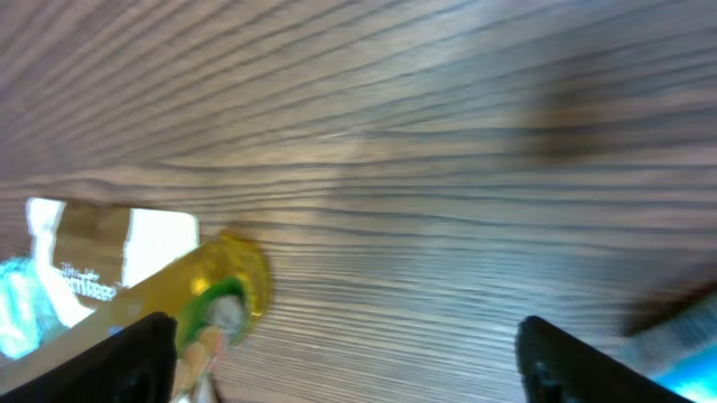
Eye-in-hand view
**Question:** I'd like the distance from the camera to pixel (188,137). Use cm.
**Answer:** around 18.8 cm

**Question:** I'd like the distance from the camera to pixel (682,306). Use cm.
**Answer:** around 12.5 cm

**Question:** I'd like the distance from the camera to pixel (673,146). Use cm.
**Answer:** around 11.1 cm

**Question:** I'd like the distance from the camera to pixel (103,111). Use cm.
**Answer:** around 20.7 cm

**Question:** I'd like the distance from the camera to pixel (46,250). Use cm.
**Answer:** around 24.6 cm

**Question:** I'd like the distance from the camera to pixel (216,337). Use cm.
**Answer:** around 16.7 cm

